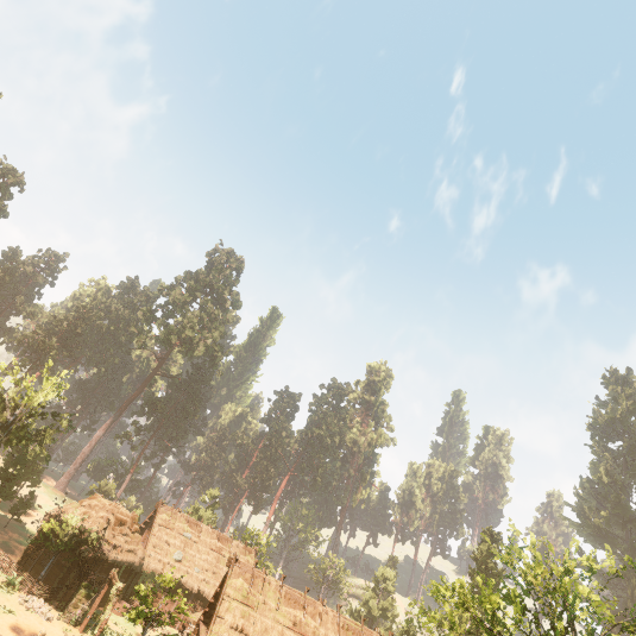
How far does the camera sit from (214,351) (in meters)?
74.2

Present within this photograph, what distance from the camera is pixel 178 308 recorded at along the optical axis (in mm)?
73519

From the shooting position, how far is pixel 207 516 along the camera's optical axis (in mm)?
49610

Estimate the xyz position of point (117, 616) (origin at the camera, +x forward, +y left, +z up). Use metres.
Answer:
(30.96, 16.16, -23.68)

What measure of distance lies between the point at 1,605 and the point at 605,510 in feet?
315

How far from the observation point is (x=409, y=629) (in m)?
44.6

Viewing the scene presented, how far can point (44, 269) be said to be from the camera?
6884cm

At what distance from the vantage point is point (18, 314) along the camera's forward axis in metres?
62.8

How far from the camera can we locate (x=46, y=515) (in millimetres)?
30268

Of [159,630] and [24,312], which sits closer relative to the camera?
[159,630]

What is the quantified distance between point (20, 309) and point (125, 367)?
21110 mm

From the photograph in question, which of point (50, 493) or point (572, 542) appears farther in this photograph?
point (50, 493)

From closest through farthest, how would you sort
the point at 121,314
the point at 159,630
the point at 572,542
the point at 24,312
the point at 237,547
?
the point at 572,542, the point at 159,630, the point at 237,547, the point at 24,312, the point at 121,314

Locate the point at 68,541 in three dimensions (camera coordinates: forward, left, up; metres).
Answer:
(28.69, 18.83, -16.65)

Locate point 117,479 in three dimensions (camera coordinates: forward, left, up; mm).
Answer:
(67879, 36031, -28517)

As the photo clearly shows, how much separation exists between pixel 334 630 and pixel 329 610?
99cm

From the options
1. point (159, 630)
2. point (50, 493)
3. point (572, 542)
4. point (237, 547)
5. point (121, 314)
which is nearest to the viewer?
point (572, 542)

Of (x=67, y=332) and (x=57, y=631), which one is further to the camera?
(x=67, y=332)

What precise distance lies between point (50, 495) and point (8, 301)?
3492 centimetres

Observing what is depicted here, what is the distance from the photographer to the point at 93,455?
7899cm

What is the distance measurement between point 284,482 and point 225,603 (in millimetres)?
60781

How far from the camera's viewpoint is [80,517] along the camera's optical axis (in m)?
31.9

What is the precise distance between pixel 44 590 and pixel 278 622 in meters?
17.2
